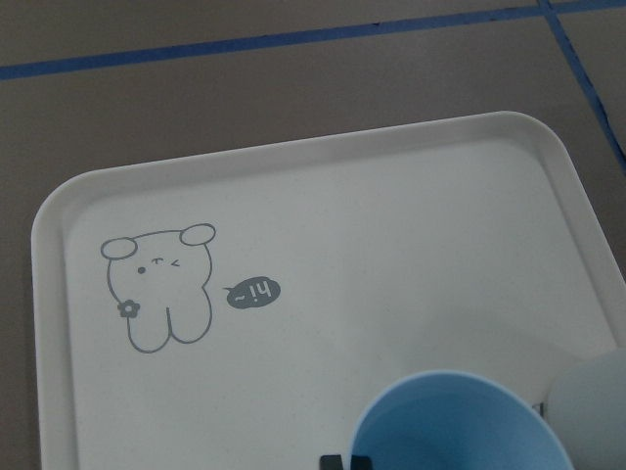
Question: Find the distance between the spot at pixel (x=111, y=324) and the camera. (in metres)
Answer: It's about 0.229 m away.

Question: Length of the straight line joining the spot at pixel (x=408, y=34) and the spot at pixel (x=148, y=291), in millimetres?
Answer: Around 238 mm.

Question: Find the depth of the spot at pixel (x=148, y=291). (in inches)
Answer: Looks like 9.3 in.

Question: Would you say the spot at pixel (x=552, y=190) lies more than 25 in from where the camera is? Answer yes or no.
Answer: no

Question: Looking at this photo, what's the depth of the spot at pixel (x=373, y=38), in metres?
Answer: Looks like 0.309 m.

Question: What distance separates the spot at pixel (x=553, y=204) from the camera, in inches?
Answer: The depth is 11.0 in.

